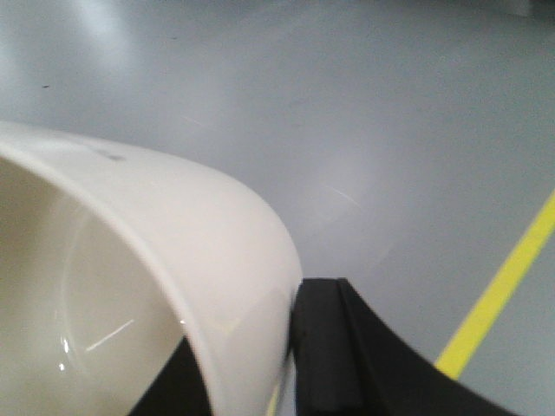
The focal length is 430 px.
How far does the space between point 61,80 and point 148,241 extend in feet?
8.64

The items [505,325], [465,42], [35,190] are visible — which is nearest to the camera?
[35,190]

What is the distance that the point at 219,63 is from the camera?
2271 mm

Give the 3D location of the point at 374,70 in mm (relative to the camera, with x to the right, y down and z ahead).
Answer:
(459, -577, 2023)

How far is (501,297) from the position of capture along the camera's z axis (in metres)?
1.15

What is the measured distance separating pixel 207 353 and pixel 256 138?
1713 mm

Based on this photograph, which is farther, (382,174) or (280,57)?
(280,57)

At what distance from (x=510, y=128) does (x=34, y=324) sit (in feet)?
5.81

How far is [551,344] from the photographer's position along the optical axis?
1052 mm

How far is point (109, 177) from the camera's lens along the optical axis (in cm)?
9.6

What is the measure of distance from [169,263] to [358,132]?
168.7 cm

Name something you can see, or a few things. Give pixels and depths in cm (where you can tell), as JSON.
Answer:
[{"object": "grey floor", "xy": [304, 104], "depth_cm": 190.0}, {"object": "white bin", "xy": [130, 260]}]

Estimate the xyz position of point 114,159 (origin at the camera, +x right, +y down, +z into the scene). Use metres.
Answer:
(-0.040, -0.009, 0.108)

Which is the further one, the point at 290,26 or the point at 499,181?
the point at 290,26

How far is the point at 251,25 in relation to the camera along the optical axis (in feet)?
8.34

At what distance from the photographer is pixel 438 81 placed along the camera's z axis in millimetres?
1894

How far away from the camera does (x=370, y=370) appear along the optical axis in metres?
0.08

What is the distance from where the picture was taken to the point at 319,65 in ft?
6.95
